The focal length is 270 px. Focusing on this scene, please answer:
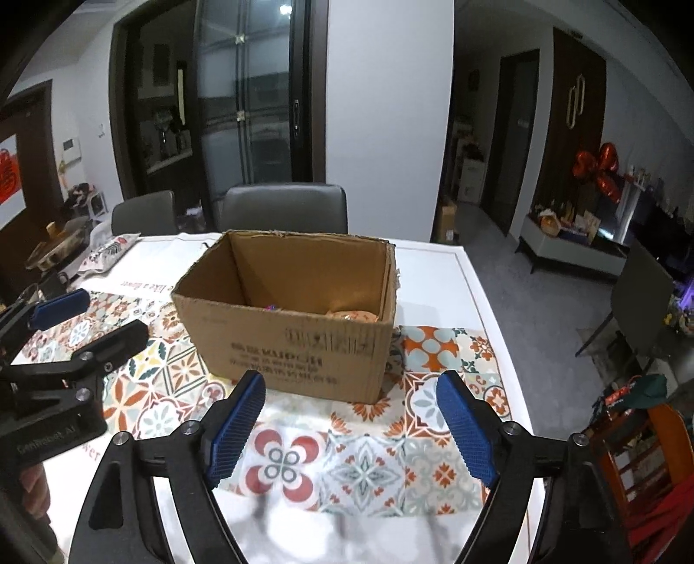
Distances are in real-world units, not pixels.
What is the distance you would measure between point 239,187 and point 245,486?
0.733m

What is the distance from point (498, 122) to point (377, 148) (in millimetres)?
2425

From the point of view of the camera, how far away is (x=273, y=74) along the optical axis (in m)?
0.996

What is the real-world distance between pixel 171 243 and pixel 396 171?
1068 mm

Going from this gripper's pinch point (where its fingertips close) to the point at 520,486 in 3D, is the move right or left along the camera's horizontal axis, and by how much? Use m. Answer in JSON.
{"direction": "right", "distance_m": 0.046}

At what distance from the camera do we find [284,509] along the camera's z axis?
0.689 feet

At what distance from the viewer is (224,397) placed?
0.312 m

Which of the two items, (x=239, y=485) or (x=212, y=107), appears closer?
(x=239, y=485)

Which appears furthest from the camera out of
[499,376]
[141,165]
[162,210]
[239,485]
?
[141,165]

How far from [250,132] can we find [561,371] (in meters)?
2.238

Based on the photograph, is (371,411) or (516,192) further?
(516,192)

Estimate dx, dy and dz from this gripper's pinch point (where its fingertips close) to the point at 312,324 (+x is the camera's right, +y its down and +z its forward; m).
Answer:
(-0.033, -0.015, 0.096)

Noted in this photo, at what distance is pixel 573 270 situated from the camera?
6.313ft

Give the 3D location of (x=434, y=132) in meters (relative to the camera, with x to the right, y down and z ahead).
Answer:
(0.405, -0.806, 1.074)

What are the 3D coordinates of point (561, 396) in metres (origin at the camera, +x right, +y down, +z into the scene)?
(1.115, 0.519, 1.024)

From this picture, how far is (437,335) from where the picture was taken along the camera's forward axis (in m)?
0.409

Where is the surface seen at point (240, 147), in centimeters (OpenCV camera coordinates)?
(-64.4, -88.1, 127.7)

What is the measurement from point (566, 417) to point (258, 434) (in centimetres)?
144.0

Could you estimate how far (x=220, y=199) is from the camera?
151.0 centimetres

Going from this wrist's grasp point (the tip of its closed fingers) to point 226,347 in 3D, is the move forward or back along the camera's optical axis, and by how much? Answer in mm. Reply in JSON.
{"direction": "forward", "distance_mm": 144}

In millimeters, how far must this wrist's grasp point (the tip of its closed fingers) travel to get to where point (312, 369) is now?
154

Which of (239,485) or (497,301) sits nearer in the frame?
(239,485)

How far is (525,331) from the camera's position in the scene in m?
1.402

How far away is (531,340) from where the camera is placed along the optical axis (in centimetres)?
133.9

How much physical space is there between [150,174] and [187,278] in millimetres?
2132

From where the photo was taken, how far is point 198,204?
2259 millimetres

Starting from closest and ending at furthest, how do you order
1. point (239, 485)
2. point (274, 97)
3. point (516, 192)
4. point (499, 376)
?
1. point (239, 485)
2. point (499, 376)
3. point (274, 97)
4. point (516, 192)
